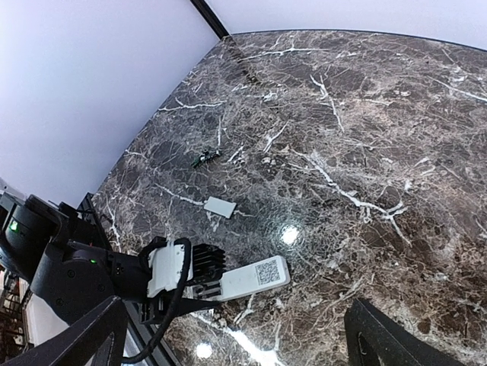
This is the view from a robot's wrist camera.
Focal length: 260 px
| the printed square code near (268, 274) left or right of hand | Right |
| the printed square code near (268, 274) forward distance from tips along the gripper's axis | 164 mm |
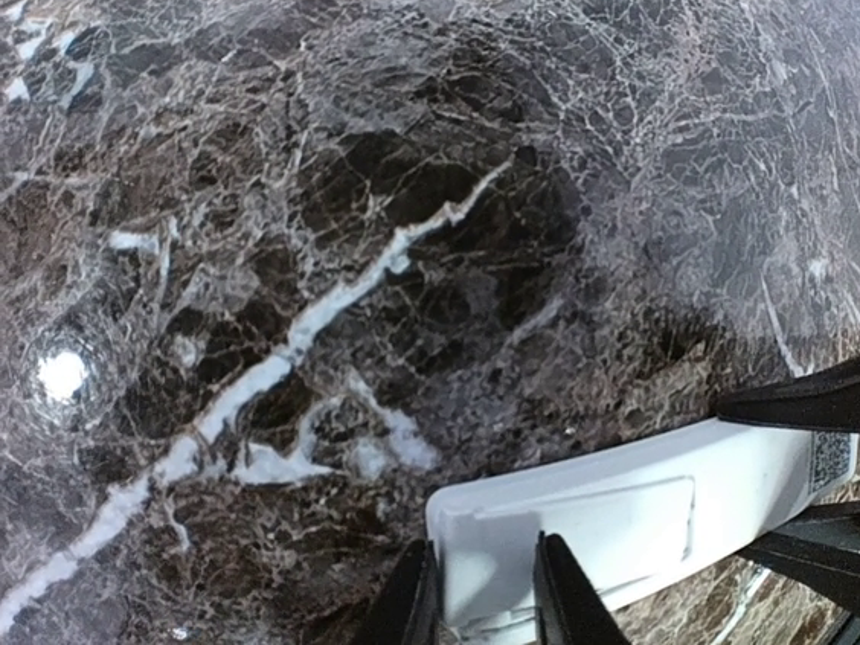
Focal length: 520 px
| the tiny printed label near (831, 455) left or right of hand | Right |
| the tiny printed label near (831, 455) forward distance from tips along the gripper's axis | 39 mm |
